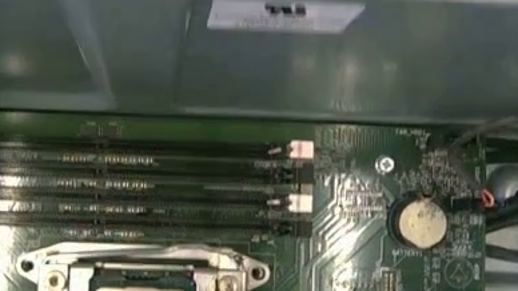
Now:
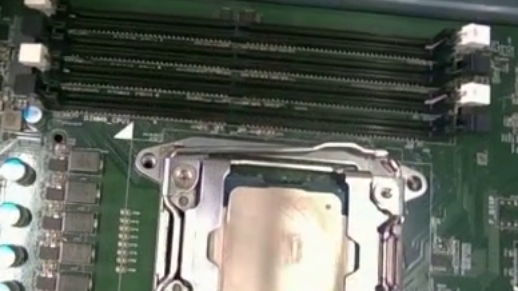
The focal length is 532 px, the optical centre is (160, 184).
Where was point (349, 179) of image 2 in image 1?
[196, 277]
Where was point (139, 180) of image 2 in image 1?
[20, 281]
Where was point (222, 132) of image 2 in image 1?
[90, 236]
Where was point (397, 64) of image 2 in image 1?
[242, 169]
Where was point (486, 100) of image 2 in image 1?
[309, 209]
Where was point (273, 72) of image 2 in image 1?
[134, 180]
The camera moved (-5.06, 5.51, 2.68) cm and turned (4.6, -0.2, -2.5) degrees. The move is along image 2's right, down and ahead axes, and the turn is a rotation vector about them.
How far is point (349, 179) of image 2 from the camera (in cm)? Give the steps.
In image 1: (196, 277)
Lens distortion: small
With the camera's turn undone = (196, 277) rotated by (-4.6, 0.2, 2.5) degrees = (193, 323)
Disparity in x = 193 - 349 = -156 px
Pixels from centre = 193 - 160 = 33 px
Depth = (focal length * move right - pixels from centre * move ahead) / disparity = (532 * (-5.06) - 33 * 2.68) / (-156) = (-2691.92 - 88.44) / (-156) = -2780.36 / (-156) = 17.8 cm
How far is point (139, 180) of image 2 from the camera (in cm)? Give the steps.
In image 1: (20, 281)
Lens distortion: small
With the camera's turn undone = (20, 281) rotated by (-4.6, 0.2, 2.5) degrees = (14, 319)
Disparity in y = 319 - 180 = 139 px
Pixels from centre = 319 - 184 = 135 px
Depth = (focal length * move down - pixels from centre * move ahead) / disparity = (532 * 5.51 - 135 * 2.68) / 139 = (2931.32 - 361.8) / 139 = 2569.52 / 139 = 18.5 cm
